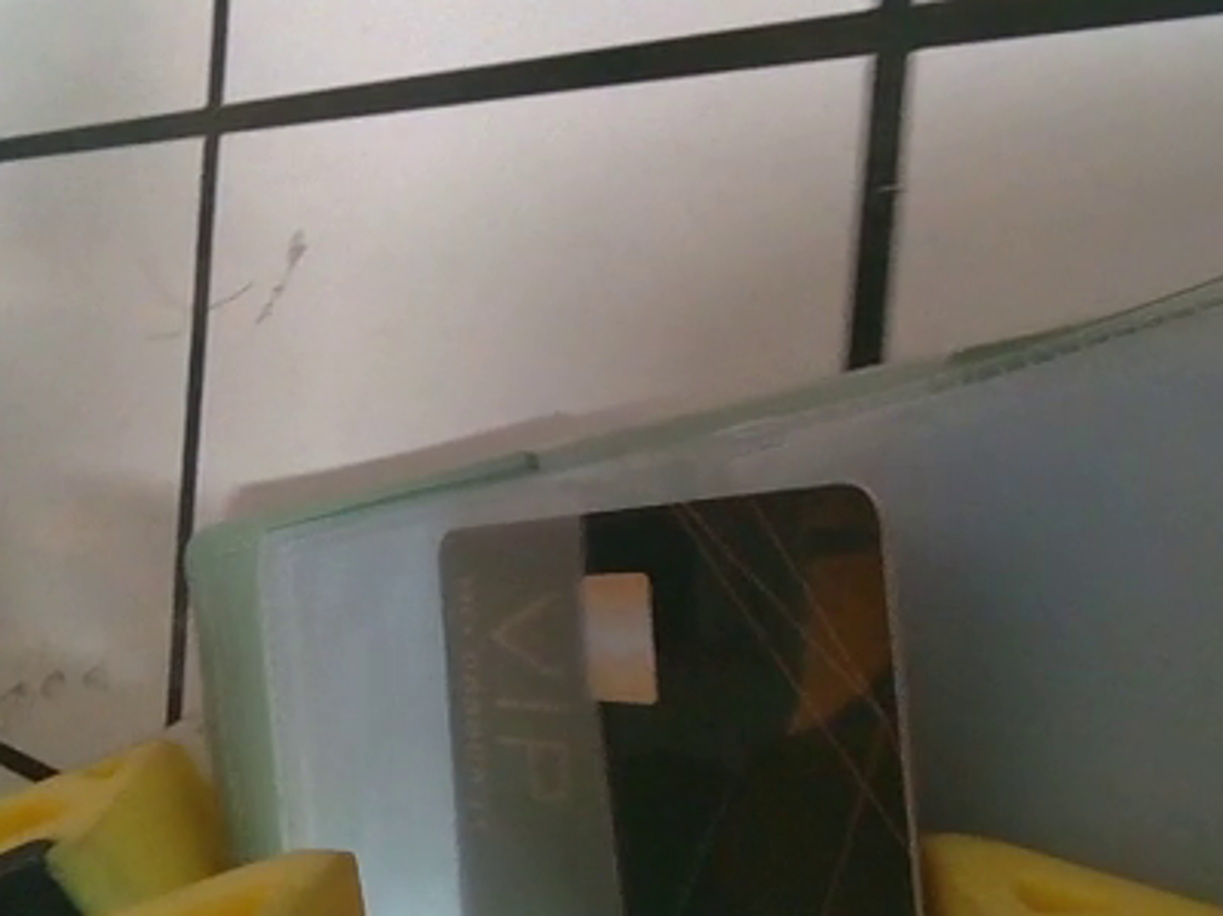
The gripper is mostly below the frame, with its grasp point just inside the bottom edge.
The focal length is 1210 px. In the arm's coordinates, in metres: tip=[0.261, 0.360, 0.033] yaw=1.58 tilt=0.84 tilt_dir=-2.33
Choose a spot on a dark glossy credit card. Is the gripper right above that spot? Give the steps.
Dark glossy credit card: at (697, 819)
Where the gripper would land: (684, 889)
Offset right in the image ≈ 0.001 m
Offset up in the image ≈ 0.006 m
Image right, in the arm's axes = (cos(yaw), sin(yaw)) = (cos(1.58), sin(1.58)) = (-0.009, 1.000)
Image up, in the arm's axes = (-sin(yaw), cos(yaw)) = (-1.000, -0.009)
Move = offset right × image right + offset up × image up = 0.001 × (-0.009, 1.000) + 0.006 × (-1.000, -0.009) = (-0.006, 0.001) m
Goal = tip + move = (0.261, 0.360) + (-0.006, 0.001) = (0.255, 0.361) m
Length of the move = √((-0.006)² + 0.001²) = 0.006 m
Lined up (within 0.02 m)? 0.006 < 0.02, so yes
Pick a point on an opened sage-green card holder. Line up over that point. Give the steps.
Opened sage-green card holder: at (237, 635)
Where the gripper would land: (684, 889)
Offset right in the image ≈ -0.075 m
Offset up in the image ≈ 0.019 m
Image right, in the arm's axes = (cos(yaw), sin(yaw)) = (cos(1.58), sin(1.58)) = (-0.009, 1.000)
Image up, in the arm's axes = (-sin(yaw), cos(yaw)) = (-1.000, -0.009)
Move = offset right × image right + offset up × image up = -0.075 × (-0.009, 1.000) + 0.019 × (-1.000, -0.009) = (-0.018, -0.075) m
Goal = tip + move = (0.261, 0.360) + (-0.018, -0.075) = (0.243, 0.285) m
Length of the move = √((-0.018)² + (-0.075)²) = 0.077 m
Lined up before the move (within 0.02 m)? 0.077 ≥ 0.02, so no
